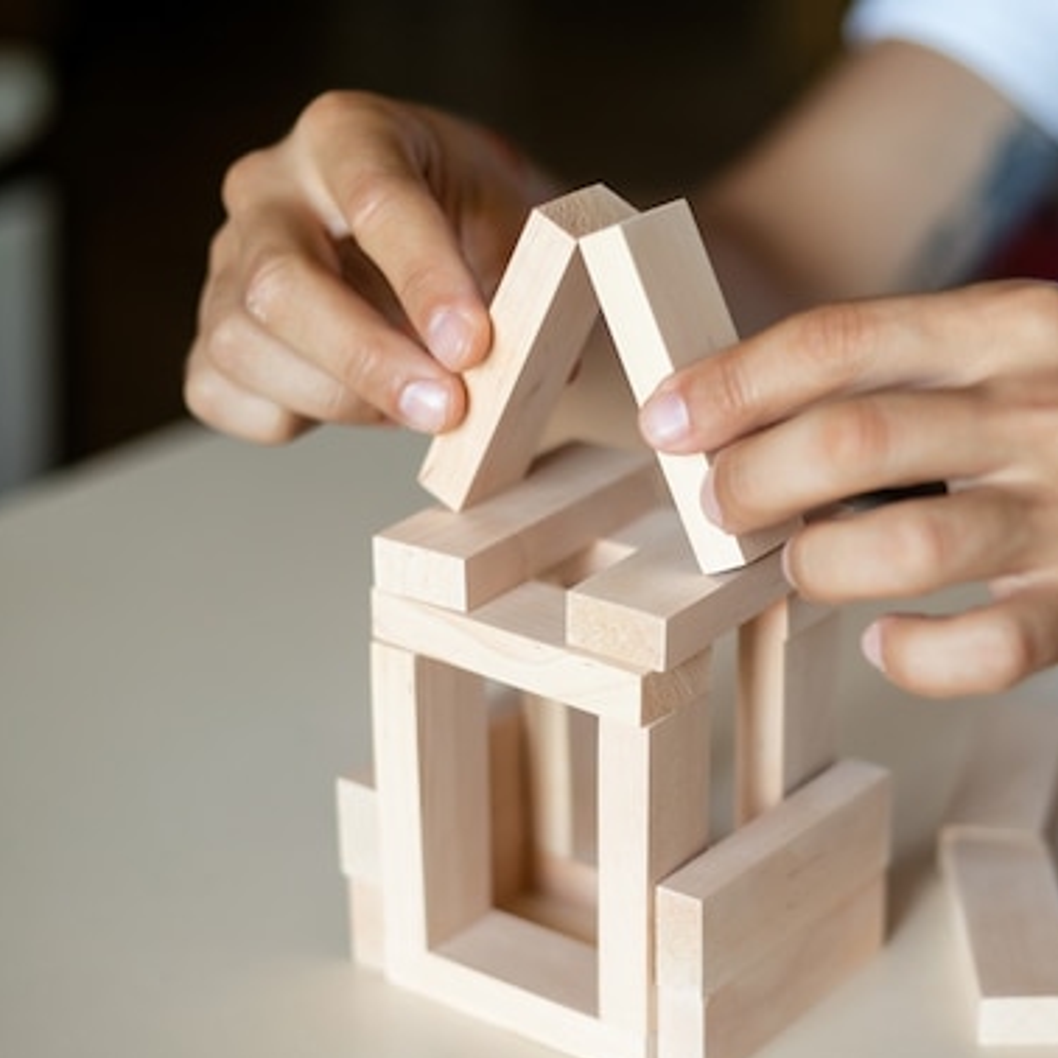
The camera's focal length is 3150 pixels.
The true length of the wooden plank seen at (670, 340), not its pixel size, is 0.07 m.
The wooden plank seen at (670, 340) measures 0.02 m across.
In the real scene, the wooden plank seen at (670, 340) and the block tower seen at (600, 709) are separated by 0.08 m, point to point.
